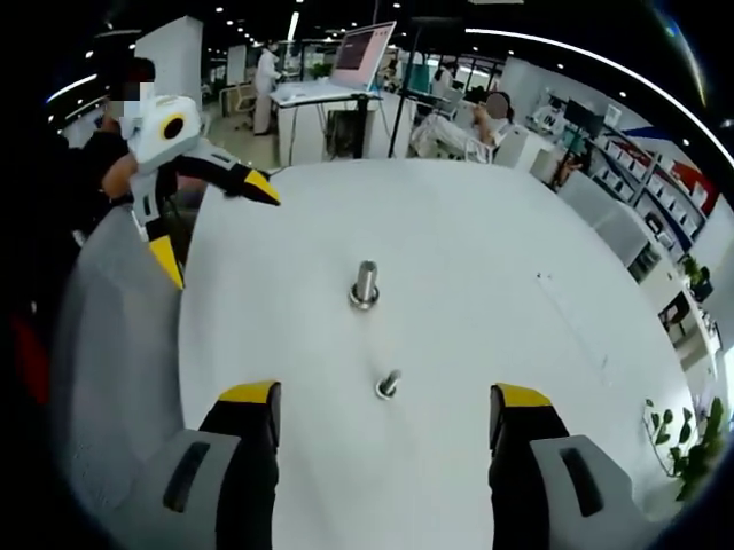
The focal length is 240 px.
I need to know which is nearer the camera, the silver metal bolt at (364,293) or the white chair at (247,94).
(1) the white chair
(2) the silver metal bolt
2
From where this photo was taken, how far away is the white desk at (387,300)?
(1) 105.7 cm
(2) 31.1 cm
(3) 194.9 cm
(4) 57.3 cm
2
